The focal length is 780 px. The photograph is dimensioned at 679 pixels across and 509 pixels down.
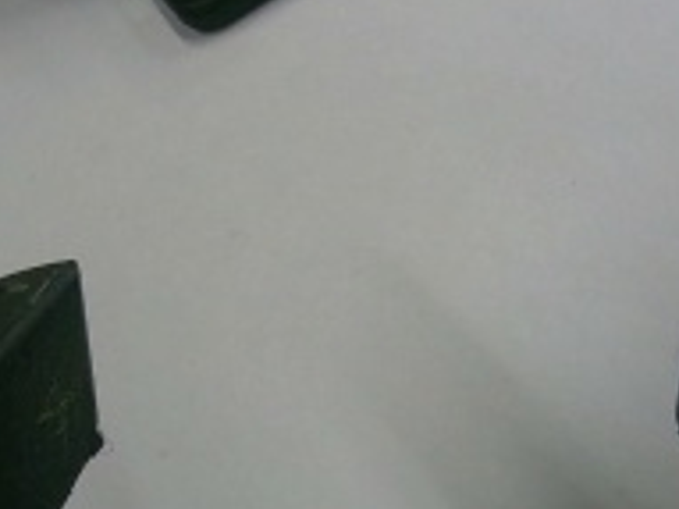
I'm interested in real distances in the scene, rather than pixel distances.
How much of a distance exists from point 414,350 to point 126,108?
0.13 meters

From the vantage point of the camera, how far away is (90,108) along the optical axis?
25.3 cm

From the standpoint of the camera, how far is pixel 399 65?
22.4 centimetres

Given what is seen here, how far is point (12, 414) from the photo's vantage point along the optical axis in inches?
3.12

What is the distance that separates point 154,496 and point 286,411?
0.112 feet

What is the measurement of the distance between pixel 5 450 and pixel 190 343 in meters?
0.11

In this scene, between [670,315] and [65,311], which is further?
[670,315]

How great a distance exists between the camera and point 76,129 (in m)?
0.25

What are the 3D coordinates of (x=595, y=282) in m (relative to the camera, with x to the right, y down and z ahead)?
(0.055, 0.006, 0.166)

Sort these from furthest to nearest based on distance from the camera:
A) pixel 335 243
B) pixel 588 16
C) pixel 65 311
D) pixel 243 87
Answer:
pixel 243 87 → pixel 588 16 → pixel 335 243 → pixel 65 311

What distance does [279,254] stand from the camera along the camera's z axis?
195mm

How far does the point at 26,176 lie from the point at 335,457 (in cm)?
14.5

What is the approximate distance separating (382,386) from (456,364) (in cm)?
1.7

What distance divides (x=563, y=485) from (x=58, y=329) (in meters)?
0.10

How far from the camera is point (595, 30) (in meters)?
0.21

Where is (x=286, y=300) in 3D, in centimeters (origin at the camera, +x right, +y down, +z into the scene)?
(-1.3, 1.1, 18.6)

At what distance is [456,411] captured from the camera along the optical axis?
0.517 ft

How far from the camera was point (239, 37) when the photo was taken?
253mm

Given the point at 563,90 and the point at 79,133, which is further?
the point at 79,133

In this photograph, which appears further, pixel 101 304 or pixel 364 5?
pixel 364 5

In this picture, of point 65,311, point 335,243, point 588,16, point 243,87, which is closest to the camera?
point 65,311

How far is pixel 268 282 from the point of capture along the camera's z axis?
0.626 feet

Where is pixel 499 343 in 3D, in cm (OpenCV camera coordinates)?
(3.4, 1.9, 16.4)
